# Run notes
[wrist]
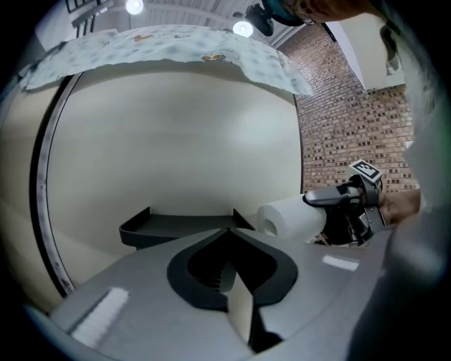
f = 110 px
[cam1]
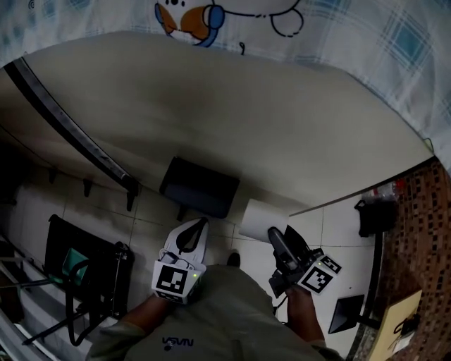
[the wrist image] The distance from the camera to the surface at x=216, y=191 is 220 millimetres.
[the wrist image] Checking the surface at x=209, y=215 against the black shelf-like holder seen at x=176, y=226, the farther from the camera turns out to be the surface at x=209, y=215.
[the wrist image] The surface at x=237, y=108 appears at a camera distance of 239 millimetres.
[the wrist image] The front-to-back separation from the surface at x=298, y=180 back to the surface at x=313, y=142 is 1321 millimetres.
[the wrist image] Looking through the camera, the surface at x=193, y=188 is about 208 millimetres away.
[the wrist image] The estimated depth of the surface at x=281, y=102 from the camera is 282 millimetres.
